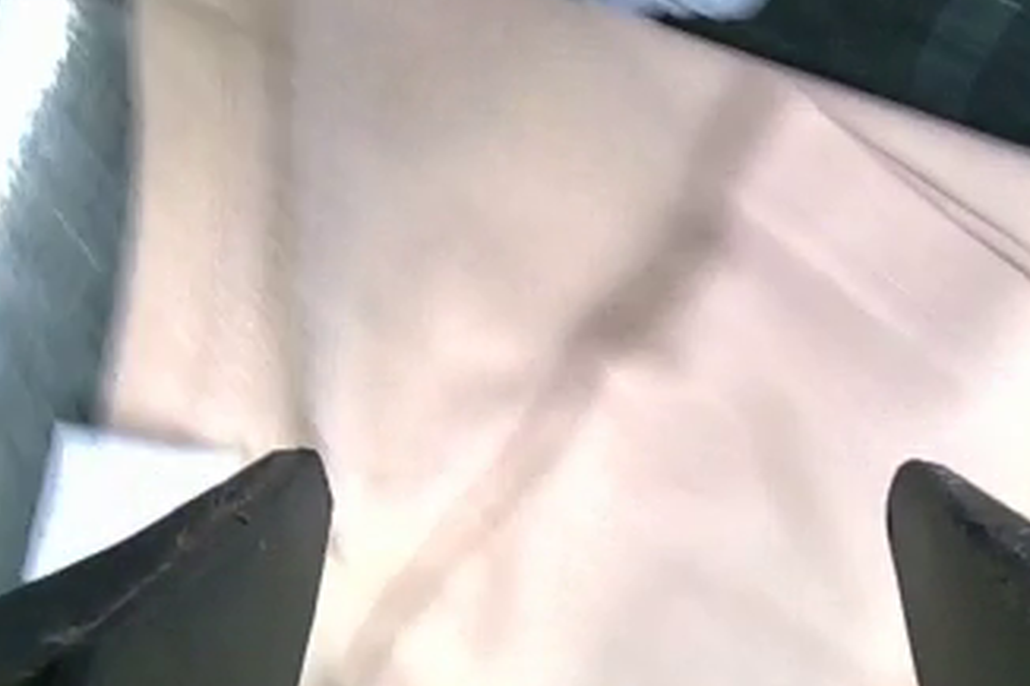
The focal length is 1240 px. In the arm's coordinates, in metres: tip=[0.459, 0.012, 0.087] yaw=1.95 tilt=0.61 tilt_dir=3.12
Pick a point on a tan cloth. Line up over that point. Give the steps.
Tan cloth: at (608, 298)
Where the gripper would land: (499, 316)
Error right in the picture ≈ 0.019 m
Error up in the picture ≈ 0.003 m
Picture right, in the arm's axes = (cos(yaw), sin(yaw)) = (cos(1.95), sin(1.95)) = (-0.370, 0.929)
Picture up, in the arm's axes = (-sin(yaw), cos(yaw)) = (-0.929, -0.370)
Move = error right × picture right + error up × picture up = 0.019 × (-0.370, 0.929) + 0.003 × (-0.929, -0.370) = (-0.010, 0.017) m
New position = tip + move = (0.459, 0.012) + (-0.010, 0.017) = (0.449, 0.029) m
Distance to move = √((-0.010)² + 0.017²) = 0.01972 m
Already lined up (within 0.02 m)? 0.01972 < 0.02, so yes
